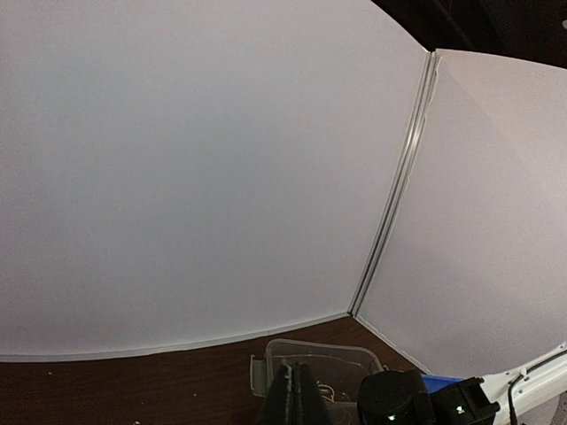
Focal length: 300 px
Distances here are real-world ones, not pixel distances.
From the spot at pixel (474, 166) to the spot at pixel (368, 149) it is 0.315 m.
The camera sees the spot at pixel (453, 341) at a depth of 0.746 m.
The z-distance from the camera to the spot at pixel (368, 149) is 0.801 m.
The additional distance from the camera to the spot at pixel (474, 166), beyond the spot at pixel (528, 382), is 0.497 m.
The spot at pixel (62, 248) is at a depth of 0.430 m.
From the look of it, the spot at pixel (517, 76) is 0.596 m from the camera.
